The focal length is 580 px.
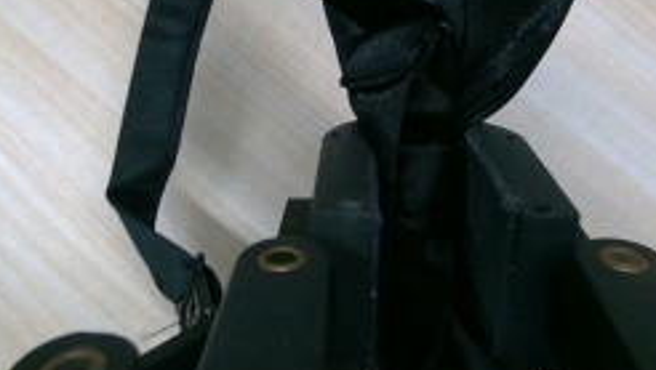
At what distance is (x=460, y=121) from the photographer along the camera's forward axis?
9.7 centimetres

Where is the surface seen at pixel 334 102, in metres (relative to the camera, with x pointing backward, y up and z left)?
(-0.168, 0.024, -0.002)

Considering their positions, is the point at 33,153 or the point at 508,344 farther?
the point at 33,153

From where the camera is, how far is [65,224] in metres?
0.164

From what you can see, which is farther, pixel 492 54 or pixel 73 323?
pixel 73 323

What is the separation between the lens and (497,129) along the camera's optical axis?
10.3 cm

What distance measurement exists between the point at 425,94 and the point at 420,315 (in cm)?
3.6

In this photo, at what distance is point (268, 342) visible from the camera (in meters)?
0.060

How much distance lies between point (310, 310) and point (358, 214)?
0.017 metres

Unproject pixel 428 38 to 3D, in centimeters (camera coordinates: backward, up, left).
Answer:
(-9.1, 2.4, -1.6)

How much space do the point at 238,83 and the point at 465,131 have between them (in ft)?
0.289

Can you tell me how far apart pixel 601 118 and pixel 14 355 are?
6.87 inches

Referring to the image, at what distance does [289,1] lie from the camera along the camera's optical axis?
0.172 m

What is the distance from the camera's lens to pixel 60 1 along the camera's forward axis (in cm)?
17.2

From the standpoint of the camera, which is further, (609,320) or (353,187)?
(353,187)

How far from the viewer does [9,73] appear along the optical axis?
0.169 metres

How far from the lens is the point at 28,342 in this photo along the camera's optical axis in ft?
0.527
